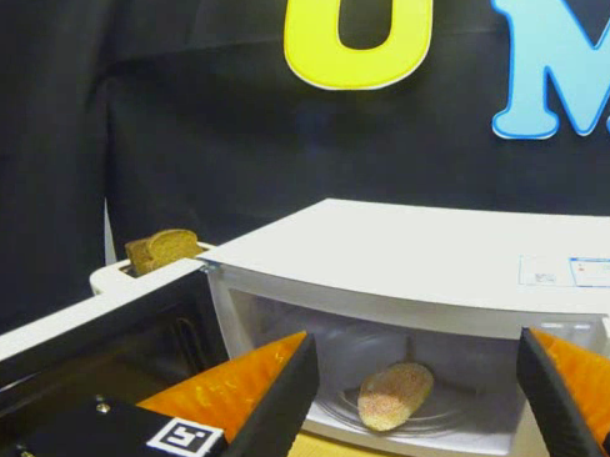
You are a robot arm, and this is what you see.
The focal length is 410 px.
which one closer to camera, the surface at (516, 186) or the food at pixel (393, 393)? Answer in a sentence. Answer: It's the food at pixel (393, 393).
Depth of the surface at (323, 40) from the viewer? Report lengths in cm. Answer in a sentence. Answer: The surface at (323, 40) sits about 68.3 centimetres away.
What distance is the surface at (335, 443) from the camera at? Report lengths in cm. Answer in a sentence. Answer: Its depth is about 37.8 centimetres.
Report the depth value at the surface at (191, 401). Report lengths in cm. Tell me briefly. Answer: Looks like 10.6 centimetres.
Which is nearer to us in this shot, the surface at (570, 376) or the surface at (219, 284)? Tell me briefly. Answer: Should be the surface at (570, 376).
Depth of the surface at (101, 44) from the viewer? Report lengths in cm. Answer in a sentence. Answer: I'd estimate 81.8 centimetres.
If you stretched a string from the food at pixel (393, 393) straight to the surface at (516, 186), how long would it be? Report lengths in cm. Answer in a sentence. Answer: They're about 43.8 centimetres apart.
